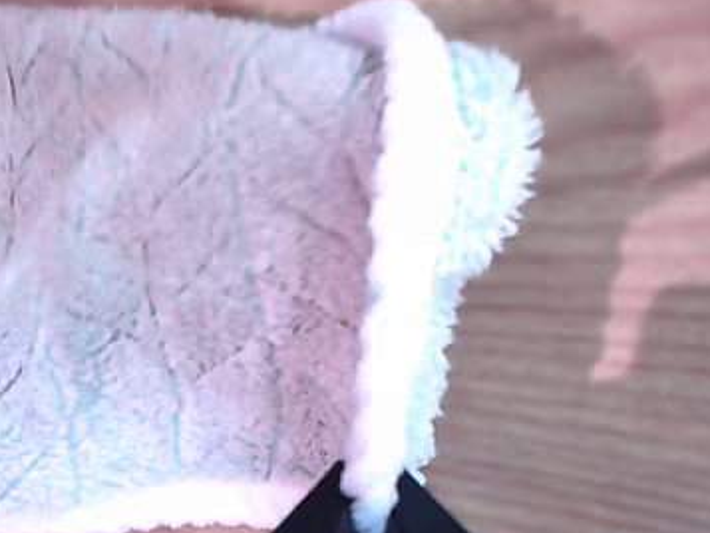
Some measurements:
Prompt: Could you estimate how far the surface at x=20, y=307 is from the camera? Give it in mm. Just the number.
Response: 180

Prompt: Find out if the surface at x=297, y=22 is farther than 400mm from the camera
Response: no

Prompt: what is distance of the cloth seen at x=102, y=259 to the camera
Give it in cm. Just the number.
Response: 17.1

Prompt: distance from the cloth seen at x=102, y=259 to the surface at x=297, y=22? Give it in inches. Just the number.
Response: 2.3

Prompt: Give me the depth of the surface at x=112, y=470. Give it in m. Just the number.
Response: 0.172

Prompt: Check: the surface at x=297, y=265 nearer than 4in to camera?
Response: no

